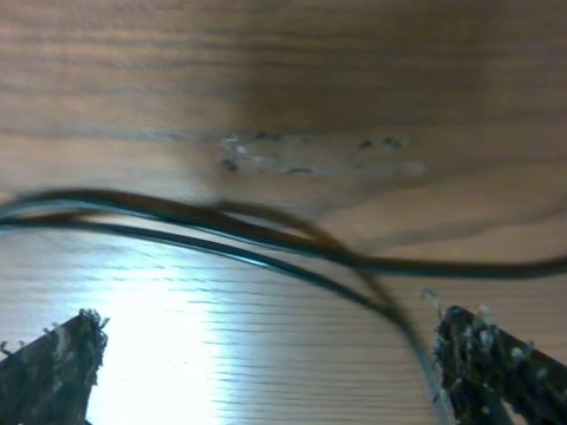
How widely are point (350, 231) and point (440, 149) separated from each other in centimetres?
4.9

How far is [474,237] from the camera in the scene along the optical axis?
0.542 feet

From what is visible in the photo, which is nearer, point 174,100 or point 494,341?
point 494,341

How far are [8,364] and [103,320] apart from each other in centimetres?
10.6

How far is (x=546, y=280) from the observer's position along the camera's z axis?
0.170 m

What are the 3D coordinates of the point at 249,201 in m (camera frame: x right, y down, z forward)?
(-0.014, -0.005, 0.157)

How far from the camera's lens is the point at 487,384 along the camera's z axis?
71 mm

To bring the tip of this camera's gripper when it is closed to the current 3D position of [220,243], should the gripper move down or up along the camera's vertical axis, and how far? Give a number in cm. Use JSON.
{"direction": "up", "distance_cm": 2.1}

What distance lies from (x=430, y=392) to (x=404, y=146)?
11.1 centimetres

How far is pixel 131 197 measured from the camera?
15.4cm

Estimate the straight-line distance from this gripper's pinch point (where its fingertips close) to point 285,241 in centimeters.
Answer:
7.0

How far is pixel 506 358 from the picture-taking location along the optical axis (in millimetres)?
72

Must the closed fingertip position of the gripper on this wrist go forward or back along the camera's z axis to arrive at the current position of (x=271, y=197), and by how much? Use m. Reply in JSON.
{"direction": "forward", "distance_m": 0.063}

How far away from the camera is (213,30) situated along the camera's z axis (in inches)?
5.68

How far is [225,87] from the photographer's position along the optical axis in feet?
0.487

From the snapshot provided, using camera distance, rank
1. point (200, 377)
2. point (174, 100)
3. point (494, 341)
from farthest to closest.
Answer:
point (200, 377)
point (174, 100)
point (494, 341)

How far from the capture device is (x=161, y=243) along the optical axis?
158 millimetres

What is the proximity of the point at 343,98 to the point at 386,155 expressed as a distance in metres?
0.029

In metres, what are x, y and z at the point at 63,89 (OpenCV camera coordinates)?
(-0.087, -0.049, 0.145)

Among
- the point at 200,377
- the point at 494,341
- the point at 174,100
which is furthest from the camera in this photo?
the point at 200,377

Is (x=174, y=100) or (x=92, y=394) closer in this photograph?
(x=92, y=394)

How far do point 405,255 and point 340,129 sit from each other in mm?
60

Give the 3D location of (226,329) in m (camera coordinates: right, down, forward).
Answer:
(-0.025, 0.051, 0.167)

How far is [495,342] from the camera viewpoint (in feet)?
0.248

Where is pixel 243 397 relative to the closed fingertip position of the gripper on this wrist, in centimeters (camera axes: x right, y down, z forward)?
(-1.2, 5.0, 7.8)

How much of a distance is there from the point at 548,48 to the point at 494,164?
0.047 metres
